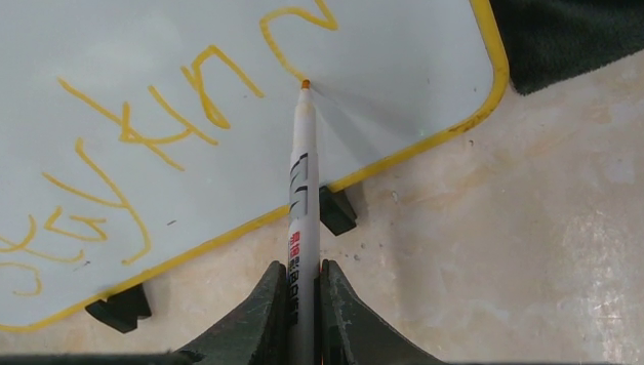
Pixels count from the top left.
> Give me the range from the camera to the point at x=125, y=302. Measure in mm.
I'd say 276 millimetres.
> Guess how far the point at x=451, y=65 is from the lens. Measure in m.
Around 0.180 metres.
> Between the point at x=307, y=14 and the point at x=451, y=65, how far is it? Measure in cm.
Best guess: 6.1 centimetres.
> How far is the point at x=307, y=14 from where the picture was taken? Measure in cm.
Approximately 16.2 centimetres.
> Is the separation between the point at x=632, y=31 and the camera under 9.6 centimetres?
No
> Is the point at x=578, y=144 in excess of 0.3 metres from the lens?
No
